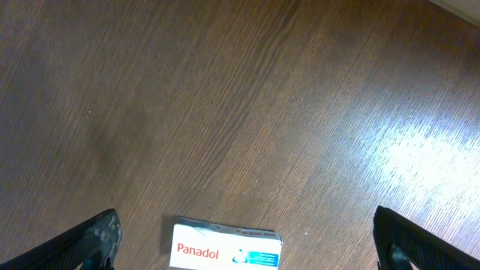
To be level with the white box at [212, 247], the gripper must still advance 0.119 metres.
For alignment with the white box at [212, 247], the direction of travel is left.
From the wrist cam's viewpoint, getting the tool on the white box at [212, 247] means going down.
